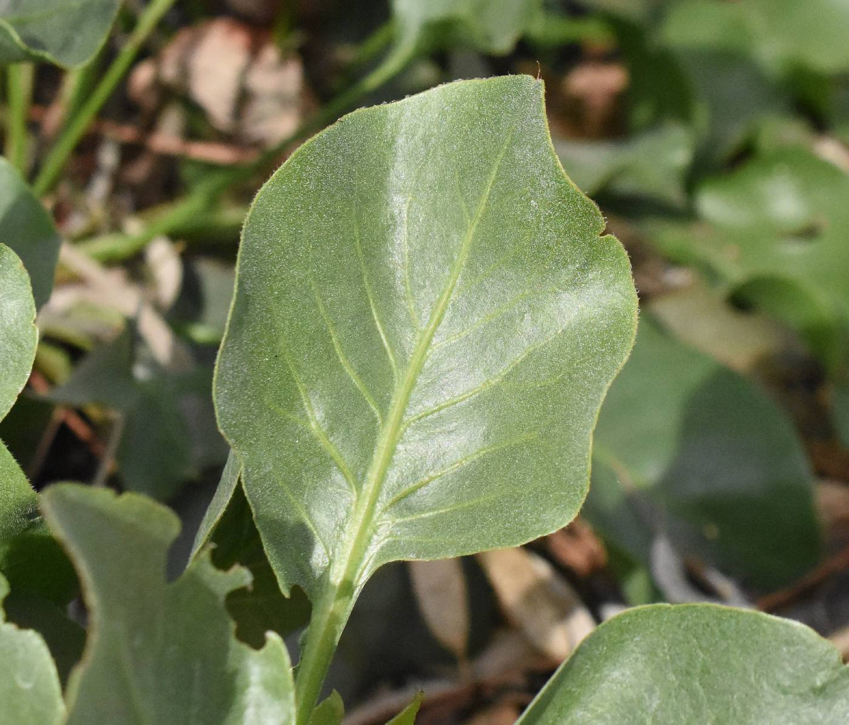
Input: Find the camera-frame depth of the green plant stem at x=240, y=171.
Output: 229 mm
